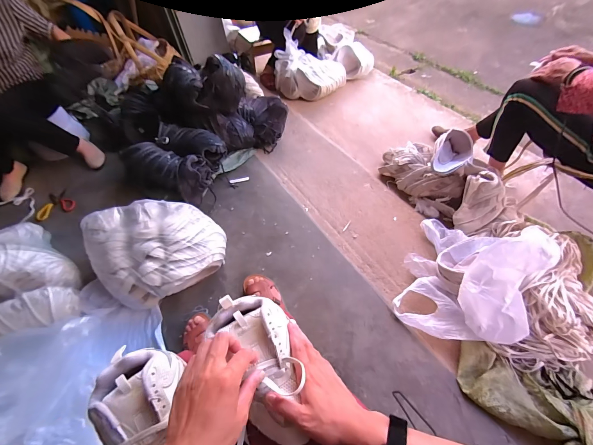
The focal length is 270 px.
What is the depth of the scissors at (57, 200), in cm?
123.6
